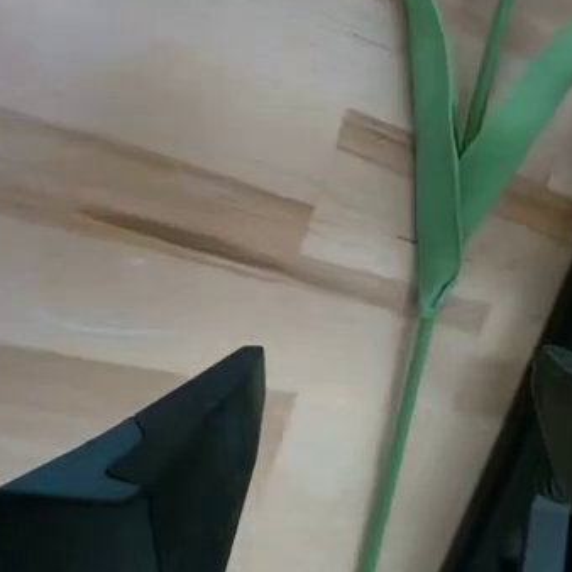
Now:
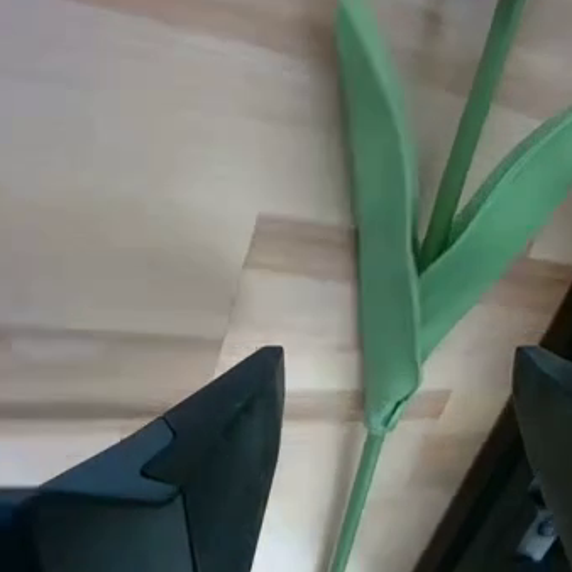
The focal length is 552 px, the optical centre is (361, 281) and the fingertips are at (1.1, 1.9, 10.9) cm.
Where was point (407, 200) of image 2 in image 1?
[451, 96]
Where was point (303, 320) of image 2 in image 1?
[373, 202]
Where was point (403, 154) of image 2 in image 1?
[447, 55]
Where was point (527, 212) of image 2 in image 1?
[533, 110]
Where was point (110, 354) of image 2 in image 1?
[235, 200]
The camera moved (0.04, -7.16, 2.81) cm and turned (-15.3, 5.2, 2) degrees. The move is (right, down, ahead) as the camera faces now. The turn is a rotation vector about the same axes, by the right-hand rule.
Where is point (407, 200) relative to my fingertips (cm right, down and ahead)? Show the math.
Same point in image 1: (451, 96)
Lens distortion: small
Without the rotation = (451, 96) rotated by (15.3, -5.2, -2) degrees = (399, -88)
Parallax in y = -88 - 200 = -288 px
Pixels from centre = -88 - 281 = -369 px
Depth = (focal length * move down - pixels from centre * move ahead) / parallax = (552 * (-7.16) - (-369) * 2.81) / (-288) = (-3952.32 - (-1036.89)) / (-288) = -2915.43 / (-288) = 10.1 cm
Right of the camera = (x - centre x) * depth / focal length = (407 - 361) * 10.1 / 552 = 0.8 cm
Down from the camera = (y - centre y) * depth / focal length = (200 - 281) * 10.1 / 552 = -1.5 cm
From the fingertips = (right, down, depth) - fingertips = (0.8, -1.5, 10.1) - (1.1, 1.9, 10.9) = (-0.3, -3.4, -0.8) cm
Between the fingers? no
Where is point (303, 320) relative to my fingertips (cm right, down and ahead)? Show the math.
Same point in image 1: (373, 202)
Lens distortion: small
Without the rotation = (373, 202) rotated by (15.3, -5.2, -2) degrees = (316, 42)
Parallax in y = 42 - 320 = -278 px
Pixels from centre = 42 - 281 = -239 px
Depth = (focal length * move down - pixels from centre * move ahead) / parallax = (552 * (-7.16) - (-239) * 2.81) / (-278) = (-3952.32 - (-671.59)) / (-278) = -3280.73 / (-278) = 11.8 cm
Right of the camera = (x - centre x) * depth / focal length = (303 - 361) * 11.8 / 552 = -1.2 cm
Down from the camera = (y - centre y) * depth / focal length = (320 - 281) * 11.8 / 552 = 0.8 cm
From the fingertips = (right, down, depth) - fingertips = (-1.2, 0.8, 11.8) - (1.1, 1.9, 10.9) = (-2.3, -1.1, 0.9) cm
Between the fingers? maybe
